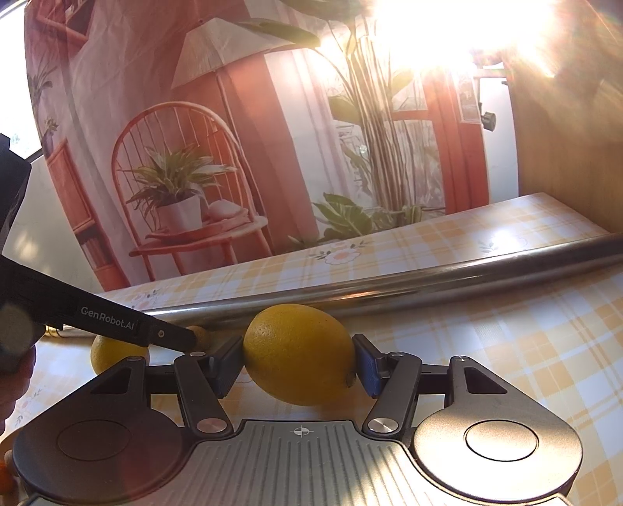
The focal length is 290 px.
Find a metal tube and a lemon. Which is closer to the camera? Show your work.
Metal tube: at (483, 276), depth ≈ 18.2 cm
Lemon: at (299, 354), depth ≈ 12.0 cm
Depths: 12.0 < 18.2
Closer to the camera: lemon
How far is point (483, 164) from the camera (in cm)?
47.0
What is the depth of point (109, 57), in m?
0.479
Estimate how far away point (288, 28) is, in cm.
41.9
